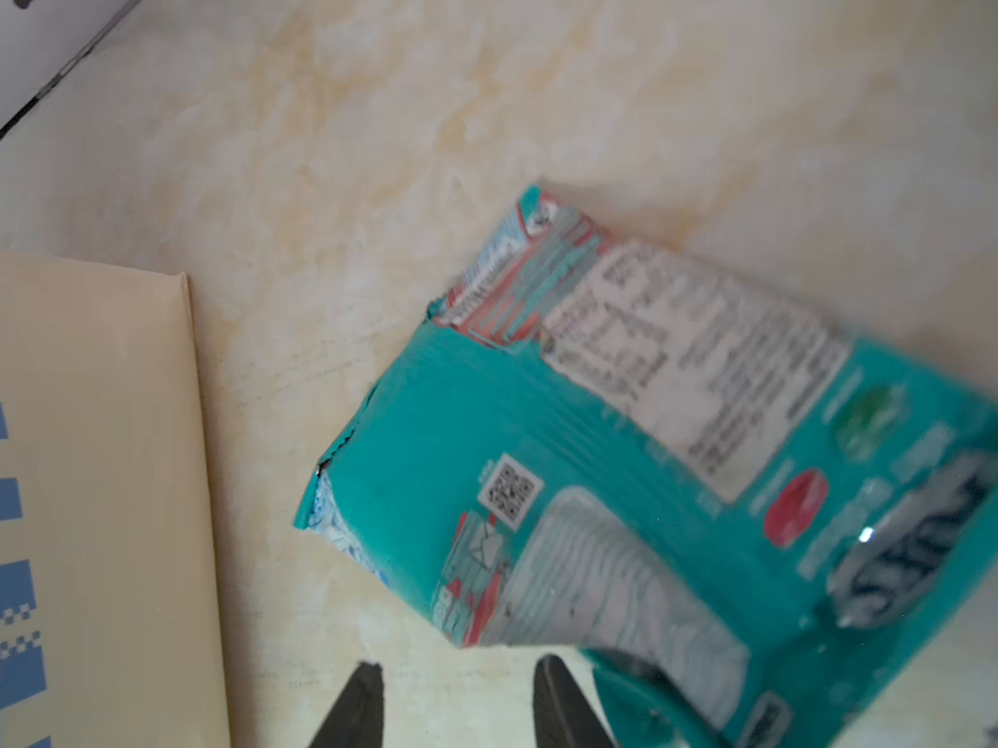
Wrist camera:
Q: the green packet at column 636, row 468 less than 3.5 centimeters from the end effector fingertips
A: no
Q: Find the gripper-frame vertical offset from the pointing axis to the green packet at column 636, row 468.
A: 2.6 centimeters up
